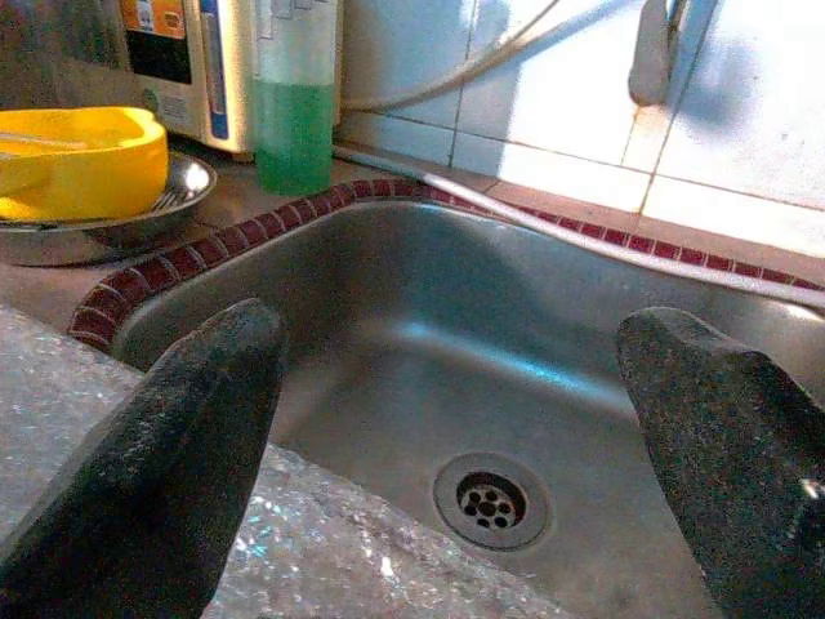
Measured across, the sink drain at (491,499) comes to 0.082m.
Comparing how far the yellow bowl at (107,173) and the sink drain at (491,499) are from the camera, the farther is the sink drain.
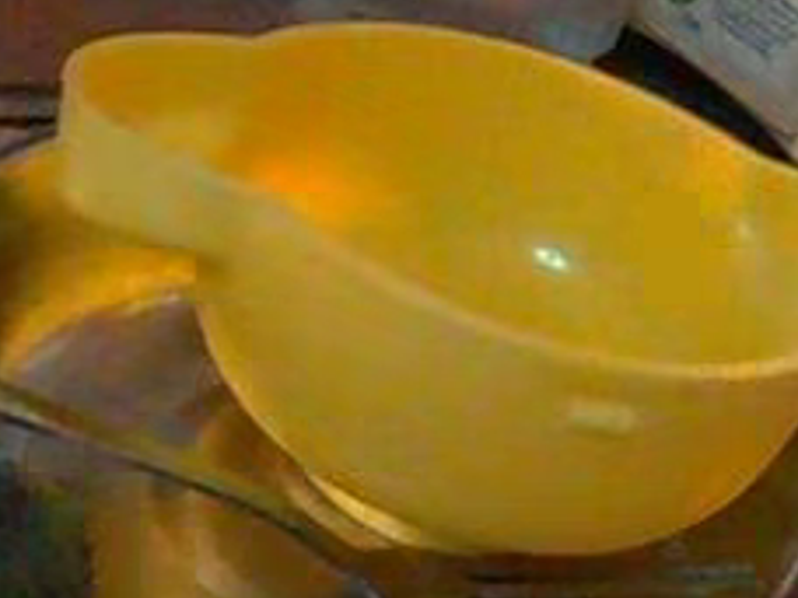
Measured across, the yellow bowl at (666,305) comes to 0.114m.
